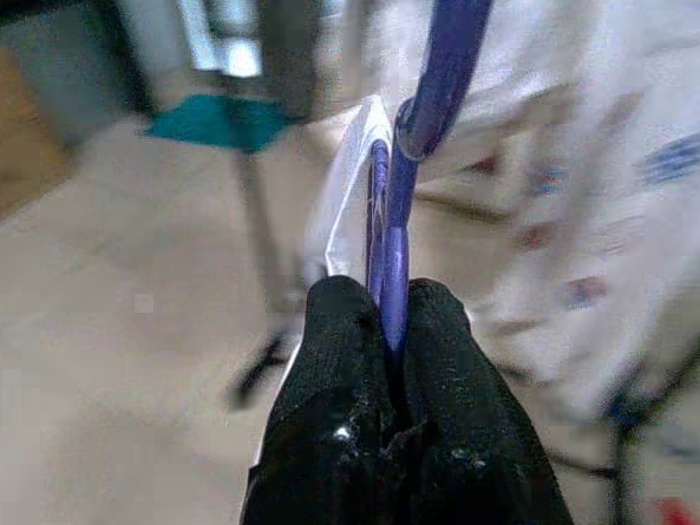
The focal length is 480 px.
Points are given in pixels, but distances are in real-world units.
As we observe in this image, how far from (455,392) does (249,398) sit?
87.8 cm

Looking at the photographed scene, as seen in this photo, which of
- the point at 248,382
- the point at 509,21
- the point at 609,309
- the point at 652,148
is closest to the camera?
the point at 509,21

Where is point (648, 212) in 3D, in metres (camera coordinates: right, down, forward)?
(0.293, -0.049, 0.466)

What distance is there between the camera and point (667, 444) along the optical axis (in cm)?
81.5

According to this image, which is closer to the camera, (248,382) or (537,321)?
(537,321)

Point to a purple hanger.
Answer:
(420, 125)

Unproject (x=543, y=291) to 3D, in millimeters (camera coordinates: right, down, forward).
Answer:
(265, 40, 652)

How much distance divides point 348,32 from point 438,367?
0.55m

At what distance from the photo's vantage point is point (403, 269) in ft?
0.27

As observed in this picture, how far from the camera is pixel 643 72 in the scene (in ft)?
1.40

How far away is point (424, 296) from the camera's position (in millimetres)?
85

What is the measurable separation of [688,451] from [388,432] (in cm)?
98.0

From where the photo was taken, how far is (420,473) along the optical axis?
2.37 inches

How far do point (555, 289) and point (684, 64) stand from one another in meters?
0.30

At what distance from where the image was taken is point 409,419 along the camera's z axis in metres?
0.07

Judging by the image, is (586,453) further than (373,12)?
Yes

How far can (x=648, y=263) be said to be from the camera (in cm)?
48.7

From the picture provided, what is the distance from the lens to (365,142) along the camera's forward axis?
0.14 m
